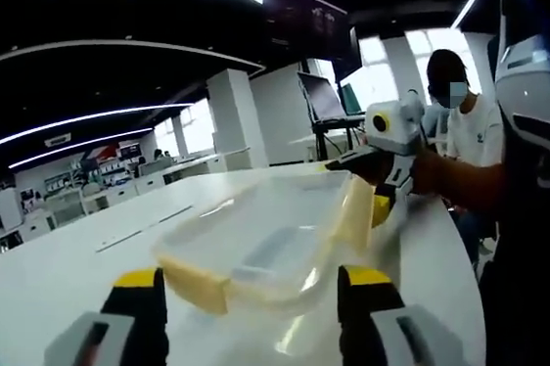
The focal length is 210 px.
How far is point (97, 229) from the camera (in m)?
0.507
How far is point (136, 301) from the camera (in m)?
0.065
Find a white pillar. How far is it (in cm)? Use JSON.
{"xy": [235, 114], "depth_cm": 431.5}
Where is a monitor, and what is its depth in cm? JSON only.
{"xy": [324, 101], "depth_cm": 89.2}
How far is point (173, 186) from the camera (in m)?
1.036
